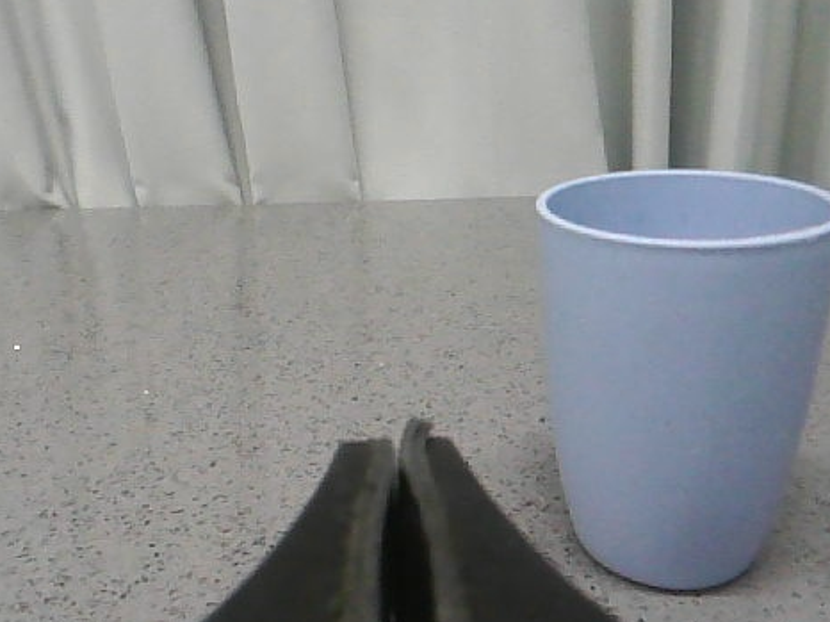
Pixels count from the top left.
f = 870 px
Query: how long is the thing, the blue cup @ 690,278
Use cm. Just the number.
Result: 12.0
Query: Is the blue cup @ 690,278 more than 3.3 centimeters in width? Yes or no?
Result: yes
